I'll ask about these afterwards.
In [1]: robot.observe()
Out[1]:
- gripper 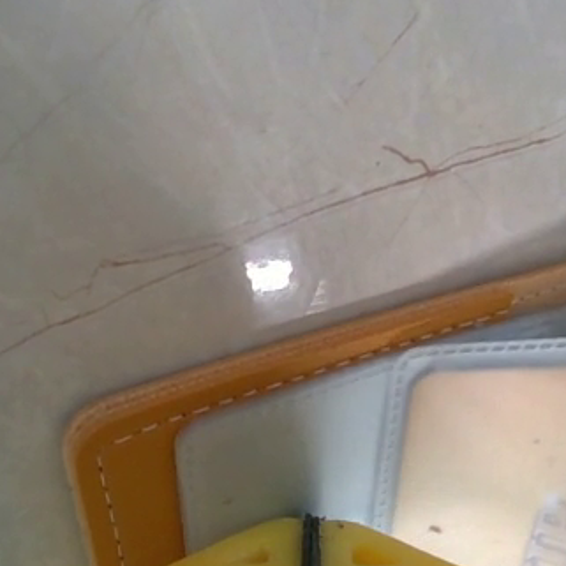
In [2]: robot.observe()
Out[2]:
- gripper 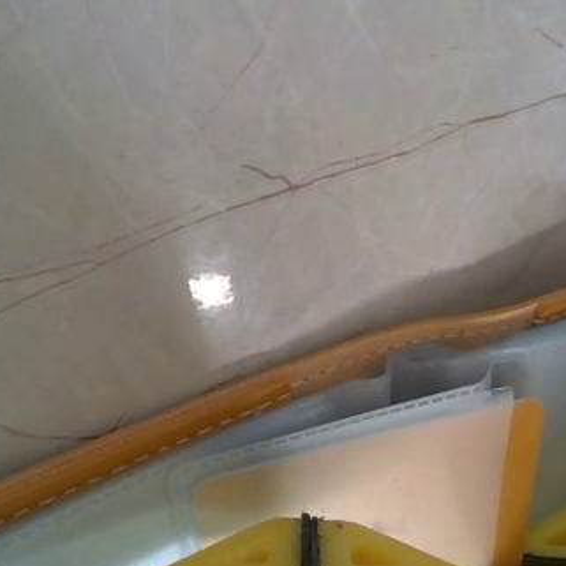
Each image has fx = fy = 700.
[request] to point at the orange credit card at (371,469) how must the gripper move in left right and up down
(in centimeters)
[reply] Move 0.8 centimetres to the right and 0.8 centimetres up to align with the orange credit card at (371,469).
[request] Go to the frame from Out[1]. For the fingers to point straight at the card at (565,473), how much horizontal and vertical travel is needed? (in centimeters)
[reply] It needs 3.7 centimetres to the right and 0.5 centimetres up.
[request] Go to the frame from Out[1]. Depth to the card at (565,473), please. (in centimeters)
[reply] Depth: 10.1 centimetres.
